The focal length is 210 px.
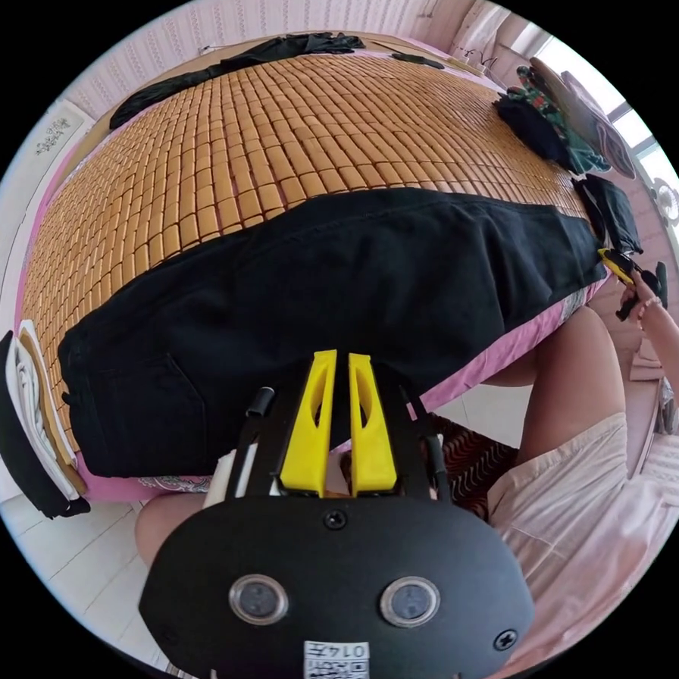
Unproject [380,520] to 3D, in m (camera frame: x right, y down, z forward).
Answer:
(0.011, 0.047, 0.042)

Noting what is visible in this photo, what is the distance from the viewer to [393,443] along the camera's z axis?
0.230 ft

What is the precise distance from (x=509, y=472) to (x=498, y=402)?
33.19 inches

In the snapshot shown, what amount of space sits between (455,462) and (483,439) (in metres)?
0.081

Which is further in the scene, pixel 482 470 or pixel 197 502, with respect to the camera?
pixel 482 470

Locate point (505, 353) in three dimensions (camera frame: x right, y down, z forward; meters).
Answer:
(0.233, 0.017, 0.245)

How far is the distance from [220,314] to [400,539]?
0.656 feet

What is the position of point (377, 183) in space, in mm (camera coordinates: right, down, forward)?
(47, -203, 234)

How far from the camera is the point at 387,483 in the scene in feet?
0.188

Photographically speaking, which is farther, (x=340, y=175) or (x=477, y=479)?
(x=477, y=479)

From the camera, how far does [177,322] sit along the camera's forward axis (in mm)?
171

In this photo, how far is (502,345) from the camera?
0.235 meters

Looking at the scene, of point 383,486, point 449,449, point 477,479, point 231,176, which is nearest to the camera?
point 383,486

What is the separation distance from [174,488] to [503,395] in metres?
1.265

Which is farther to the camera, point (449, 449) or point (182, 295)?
point (449, 449)

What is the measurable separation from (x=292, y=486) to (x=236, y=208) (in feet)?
0.914

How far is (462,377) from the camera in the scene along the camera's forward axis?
235mm

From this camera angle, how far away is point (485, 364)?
24.0cm

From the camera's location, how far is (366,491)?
0.057 m

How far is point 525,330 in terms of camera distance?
242 mm

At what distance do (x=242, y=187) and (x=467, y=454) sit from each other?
61.1cm

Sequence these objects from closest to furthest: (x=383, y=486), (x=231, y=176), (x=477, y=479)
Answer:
(x=383, y=486) < (x=231, y=176) < (x=477, y=479)

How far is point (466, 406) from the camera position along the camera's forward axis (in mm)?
824
